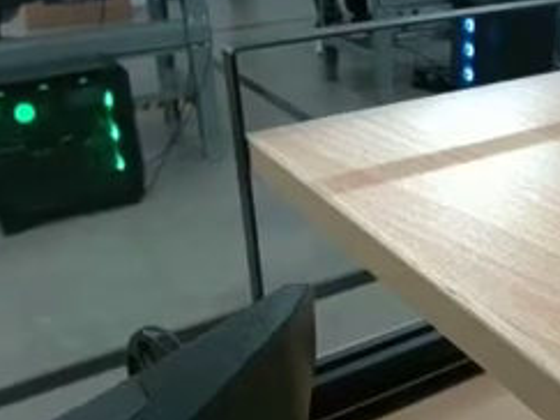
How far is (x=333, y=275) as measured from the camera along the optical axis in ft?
7.08

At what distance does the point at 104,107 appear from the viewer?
8.556 ft

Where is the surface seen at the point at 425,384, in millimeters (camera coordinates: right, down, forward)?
(72, 86, 365)

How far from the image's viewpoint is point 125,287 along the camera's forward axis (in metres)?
2.28

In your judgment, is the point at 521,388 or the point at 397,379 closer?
the point at 521,388

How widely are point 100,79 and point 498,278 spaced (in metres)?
2.51

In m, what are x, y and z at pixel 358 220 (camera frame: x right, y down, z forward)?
(0.023, 0.003, 0.214)

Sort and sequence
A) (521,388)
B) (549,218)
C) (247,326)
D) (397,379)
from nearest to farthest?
(247,326), (521,388), (549,218), (397,379)

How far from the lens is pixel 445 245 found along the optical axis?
0.640 feet

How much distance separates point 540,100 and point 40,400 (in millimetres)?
1753

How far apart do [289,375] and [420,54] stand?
138.92 inches

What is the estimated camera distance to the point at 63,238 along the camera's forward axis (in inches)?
103.19

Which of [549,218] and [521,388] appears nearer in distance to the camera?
[521,388]

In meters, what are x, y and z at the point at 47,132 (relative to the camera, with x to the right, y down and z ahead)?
(-0.738, -0.255, 2.616)

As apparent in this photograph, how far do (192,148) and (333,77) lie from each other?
2.771 feet

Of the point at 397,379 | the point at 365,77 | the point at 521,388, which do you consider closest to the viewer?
the point at 521,388

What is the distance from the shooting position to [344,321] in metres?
1.96

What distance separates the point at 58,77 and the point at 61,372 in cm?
103.0

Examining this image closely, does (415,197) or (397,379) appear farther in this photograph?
(397,379)

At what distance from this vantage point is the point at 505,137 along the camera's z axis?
0.26m

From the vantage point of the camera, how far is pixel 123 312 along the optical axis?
2.16 metres

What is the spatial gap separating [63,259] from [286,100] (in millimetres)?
1321

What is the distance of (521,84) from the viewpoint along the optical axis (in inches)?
12.83
